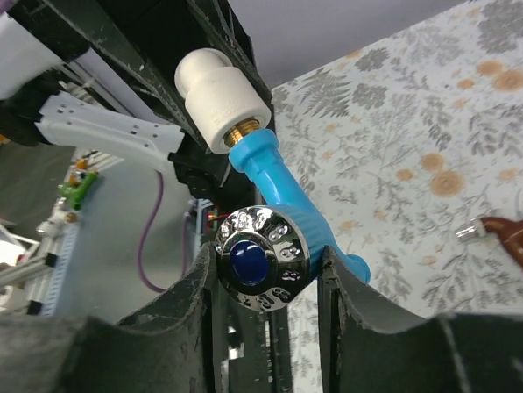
**Looking from the camera, should the label 'the red-brown faucet is on the left of the white fitting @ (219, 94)' be rejected?
A) no
B) yes**
B)

**Moving the white fitting only sideways to close the gap with the red-brown faucet, does it go right or left?
A) right
B) left**
A)

**If the red-brown faucet is ranked as less distant from the camera than the white fitting, is that ranking wrong or correct?
A) wrong
B) correct**
A)

